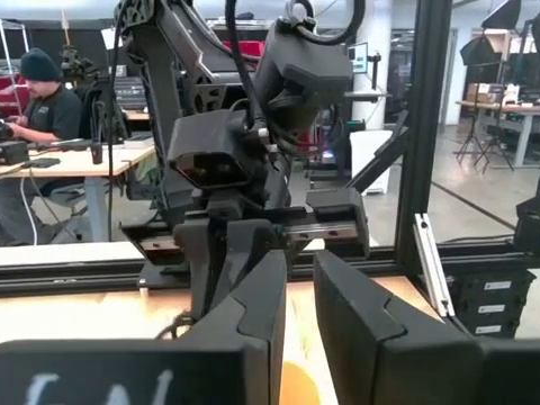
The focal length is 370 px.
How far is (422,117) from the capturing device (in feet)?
1.681

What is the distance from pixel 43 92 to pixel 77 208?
2.528 feet

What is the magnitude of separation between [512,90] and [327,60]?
5.177m

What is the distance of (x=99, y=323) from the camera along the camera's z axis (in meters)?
0.488

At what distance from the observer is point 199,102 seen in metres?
0.341

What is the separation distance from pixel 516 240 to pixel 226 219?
0.611m

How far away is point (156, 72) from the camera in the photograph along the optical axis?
48.0cm

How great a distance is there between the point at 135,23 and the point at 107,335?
0.394 m

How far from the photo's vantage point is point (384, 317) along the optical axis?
0.216 feet

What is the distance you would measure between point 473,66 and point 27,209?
4887 millimetres

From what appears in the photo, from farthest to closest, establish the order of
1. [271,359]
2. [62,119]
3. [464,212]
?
[464,212] → [62,119] → [271,359]

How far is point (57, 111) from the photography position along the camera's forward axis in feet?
6.998

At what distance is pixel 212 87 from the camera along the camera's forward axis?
32.4 centimetres

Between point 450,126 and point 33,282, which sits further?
point 450,126

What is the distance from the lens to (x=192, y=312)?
8.91 inches

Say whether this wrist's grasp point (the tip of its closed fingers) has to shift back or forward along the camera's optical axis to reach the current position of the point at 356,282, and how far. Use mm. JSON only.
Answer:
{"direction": "back", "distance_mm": 28}

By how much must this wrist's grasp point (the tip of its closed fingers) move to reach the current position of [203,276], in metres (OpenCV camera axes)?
(-0.053, 0.028, 0.127)

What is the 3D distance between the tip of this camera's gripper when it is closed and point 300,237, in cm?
13.7

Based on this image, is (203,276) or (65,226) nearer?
(203,276)

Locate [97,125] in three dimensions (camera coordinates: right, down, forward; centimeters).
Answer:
(-102.3, -45.6, 214.7)

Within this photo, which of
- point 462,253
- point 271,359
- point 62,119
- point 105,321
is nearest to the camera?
point 271,359

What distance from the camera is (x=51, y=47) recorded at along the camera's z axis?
3741 mm

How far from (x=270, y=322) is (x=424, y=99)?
51.6 centimetres

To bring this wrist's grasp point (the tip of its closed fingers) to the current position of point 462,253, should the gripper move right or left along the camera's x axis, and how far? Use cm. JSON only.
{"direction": "right", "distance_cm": 33.0}

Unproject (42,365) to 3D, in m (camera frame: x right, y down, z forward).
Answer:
(-0.022, 0.016, 0.035)

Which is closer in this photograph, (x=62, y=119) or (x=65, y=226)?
(x=62, y=119)

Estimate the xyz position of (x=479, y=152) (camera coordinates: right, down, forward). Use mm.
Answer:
(2684, -639, 4645)
